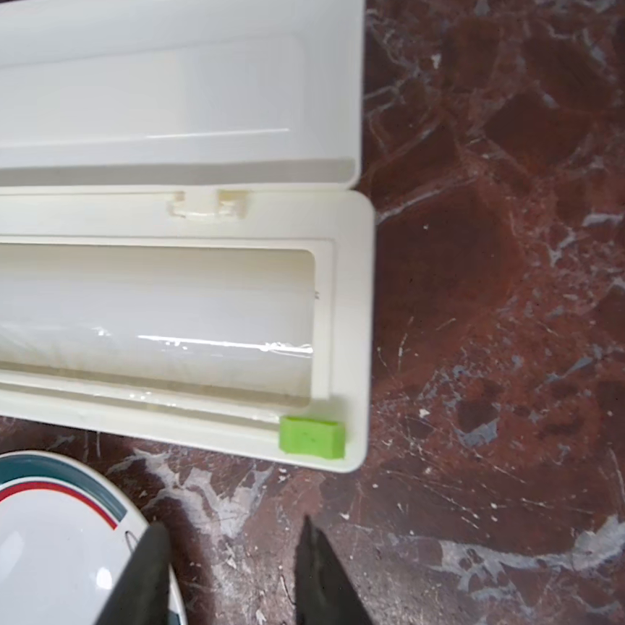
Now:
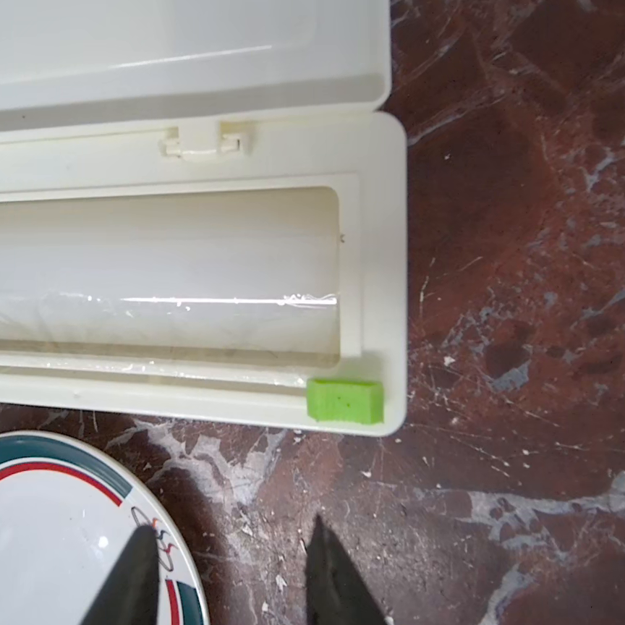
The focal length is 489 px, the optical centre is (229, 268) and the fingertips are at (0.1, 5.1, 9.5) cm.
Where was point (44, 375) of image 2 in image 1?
[55, 395]
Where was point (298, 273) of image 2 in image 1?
[278, 323]
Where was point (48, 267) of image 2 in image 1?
[67, 302]
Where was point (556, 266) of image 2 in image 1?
[523, 332]
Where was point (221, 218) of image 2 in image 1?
[216, 270]
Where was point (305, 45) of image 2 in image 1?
[291, 131]
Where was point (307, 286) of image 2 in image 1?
[286, 335]
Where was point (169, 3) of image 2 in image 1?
[183, 91]
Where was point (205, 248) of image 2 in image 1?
[201, 296]
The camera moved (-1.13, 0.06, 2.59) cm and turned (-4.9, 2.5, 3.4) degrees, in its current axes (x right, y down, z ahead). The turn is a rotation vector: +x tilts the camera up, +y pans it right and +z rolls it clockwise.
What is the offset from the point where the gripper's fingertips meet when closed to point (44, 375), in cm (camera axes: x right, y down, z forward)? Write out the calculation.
In image 1: (55, 395)
Lens distortion: small, but non-square pixels can throw off triangulation
Estimated depth: about 18.2 cm
Right of the camera: about -6.9 cm
Down from the camera: about 3.7 cm
Offset = (right, down, depth) - fingertips = (-6.9, 3.7, 18.2) - (0.1, 5.1, 9.5) = (-7.0, -1.4, 8.7) cm
Between the fingers? no
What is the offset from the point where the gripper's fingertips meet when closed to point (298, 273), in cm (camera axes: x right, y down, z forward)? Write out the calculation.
In image 1: (278, 323)
Lens distortion: small
With the camera's turn undone = (278, 323) rotated by (4.9, -2.5, -3.4) degrees = (258, 279)
Disparity in x = 258 - 298 = -40 px
Pixels from centre = 258 - 229 = 29 px
Depth = (focal length * move right - pixels from centre * move ahead) / disparity = (489 * (-1.13) - 29 * 2.59) / (-40) = (-552.57 - 75.11) / (-40) = -627.68 / (-40) = 15.7 cm
Right of the camera = (x - centre x) * depth / focal length = (298 - 229) * 15.7 / 489 = 2.2 cm
Down from the camera = (y - centre y) * depth / focal length = (273 - 268) * 15.7 / 489 = 0.2 cm
Offset = (right, down, depth) - fingertips = (2.2, 0.2, 15.7) - (0.1, 5.1, 9.5) = (2.1, -4.9, 6.2) cm
Between the fingers? no
